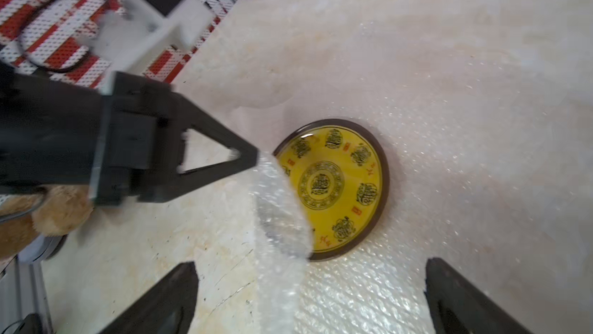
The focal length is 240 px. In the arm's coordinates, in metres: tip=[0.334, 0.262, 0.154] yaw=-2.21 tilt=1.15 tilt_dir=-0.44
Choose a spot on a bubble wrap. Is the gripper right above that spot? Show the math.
Bubble wrap: at (355, 308)
Spot straight below the gripper: (376, 313)
Offset right in the picture ~ -0.018 m
Offset up in the picture ~ 0.004 m
Picture right, in the arm's axes = (cos(yaw), sin(yaw)) = (cos(-2.21), sin(-2.21)) = (-0.597, -0.803)
Picture up, in the arm's axes = (-sin(yaw), cos(yaw)) = (0.803, -0.597)
Move = offset right * picture right + offset up * picture up = -0.018 * (-0.597, -0.803) + 0.004 * (0.803, -0.597) = (0.014, 0.012) m
Target = tip + move = (0.334, 0.262) + (0.014, 0.012) = (0.348, 0.274) m
Length of the move = sqrt(0.014**2 + 0.012**2) = 0.018 m
Lined up (within 0.02 m)? 0.018 < 0.02, so yes
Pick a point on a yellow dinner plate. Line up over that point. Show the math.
Yellow dinner plate: at (336, 190)
Spot straight below the gripper: (376, 313)
Offset right in the picture ~ -0.024 m
Offset up in the picture ~ 0.106 m
Picture right, in the arm's axes = (cos(yaw), sin(yaw)) = (cos(-2.21), sin(-2.21)) = (-0.597, -0.803)
Picture up, in the arm's axes = (-sin(yaw), cos(yaw)) = (0.803, -0.597)
Move = offset right * picture right + offset up * picture up = -0.024 * (-0.597, -0.803) + 0.106 * (0.803, -0.597) = (0.099, -0.044) m
Target = tip + move = (0.334, 0.262) + (0.099, -0.044) = (0.433, 0.218) m
Length of the move = sqrt(0.099**2 + (-0.044)**2) = 0.108 m
Lined up to begin with (within 0.02 m)? 0.108 >= 0.02, so no
